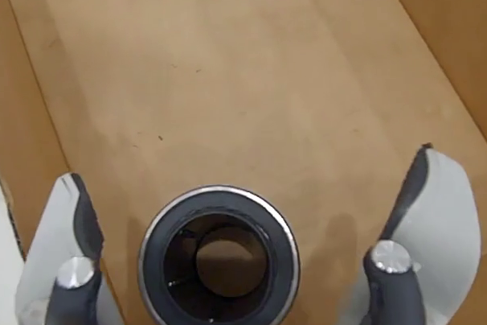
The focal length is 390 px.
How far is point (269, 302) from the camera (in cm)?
11.7
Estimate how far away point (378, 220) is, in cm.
18.7
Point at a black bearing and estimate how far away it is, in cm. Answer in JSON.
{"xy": [219, 265], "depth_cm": 18.4}
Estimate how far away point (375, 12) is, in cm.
21.0
